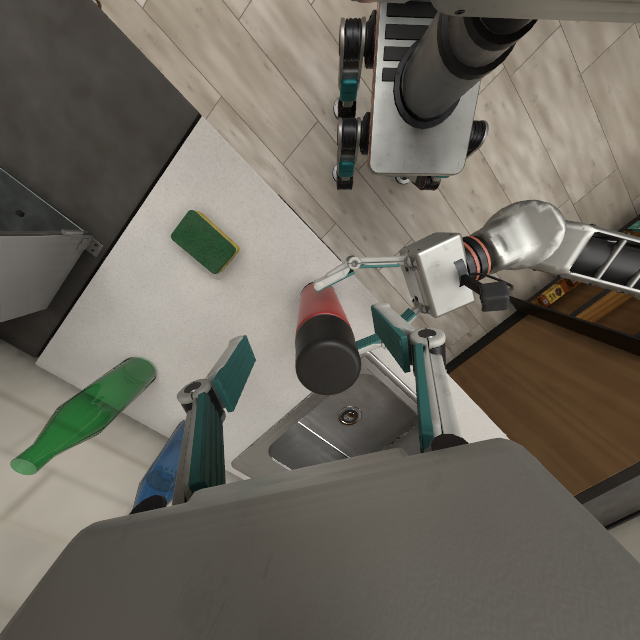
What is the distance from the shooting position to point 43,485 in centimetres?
39.7

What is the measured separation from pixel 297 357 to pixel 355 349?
5.9 centimetres

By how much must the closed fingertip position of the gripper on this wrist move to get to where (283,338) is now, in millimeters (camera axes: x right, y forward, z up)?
(-75, 336, -25)

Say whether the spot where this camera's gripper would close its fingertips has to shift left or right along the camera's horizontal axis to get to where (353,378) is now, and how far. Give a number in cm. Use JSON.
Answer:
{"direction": "right", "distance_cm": 4.1}

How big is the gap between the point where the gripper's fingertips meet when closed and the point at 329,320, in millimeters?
95

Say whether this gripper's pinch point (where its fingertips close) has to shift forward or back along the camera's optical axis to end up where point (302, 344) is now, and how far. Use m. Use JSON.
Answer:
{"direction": "forward", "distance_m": 0.066}

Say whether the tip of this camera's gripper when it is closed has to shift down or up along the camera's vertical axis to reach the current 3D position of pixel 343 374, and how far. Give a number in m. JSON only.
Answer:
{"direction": "down", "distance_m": 0.040}

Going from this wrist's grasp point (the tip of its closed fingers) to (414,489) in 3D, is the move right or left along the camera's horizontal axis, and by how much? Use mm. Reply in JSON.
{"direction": "right", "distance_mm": 23}

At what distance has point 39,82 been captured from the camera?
346 millimetres

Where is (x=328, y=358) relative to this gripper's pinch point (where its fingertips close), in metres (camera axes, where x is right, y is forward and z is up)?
(0.015, 0.055, -0.022)

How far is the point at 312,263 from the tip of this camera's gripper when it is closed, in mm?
308

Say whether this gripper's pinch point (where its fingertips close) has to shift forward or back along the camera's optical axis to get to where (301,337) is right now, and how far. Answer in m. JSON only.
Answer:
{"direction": "forward", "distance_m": 0.083}

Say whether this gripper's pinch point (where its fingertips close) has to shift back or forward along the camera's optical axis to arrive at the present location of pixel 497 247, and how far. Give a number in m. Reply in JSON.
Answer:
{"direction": "forward", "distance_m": 0.113}

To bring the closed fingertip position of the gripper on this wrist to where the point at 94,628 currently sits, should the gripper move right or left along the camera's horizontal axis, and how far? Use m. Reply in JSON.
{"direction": "left", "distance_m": 0.027}

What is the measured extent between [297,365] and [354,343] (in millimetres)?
64

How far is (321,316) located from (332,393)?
0.088m

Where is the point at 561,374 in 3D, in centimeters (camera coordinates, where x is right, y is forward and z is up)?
(115.9, 110.3, -26.2)

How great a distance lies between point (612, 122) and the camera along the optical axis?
3.811 ft

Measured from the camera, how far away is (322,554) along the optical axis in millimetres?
36

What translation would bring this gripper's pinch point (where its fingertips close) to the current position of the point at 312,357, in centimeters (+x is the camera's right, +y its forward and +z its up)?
(-0.1, 5.4, -2.1)
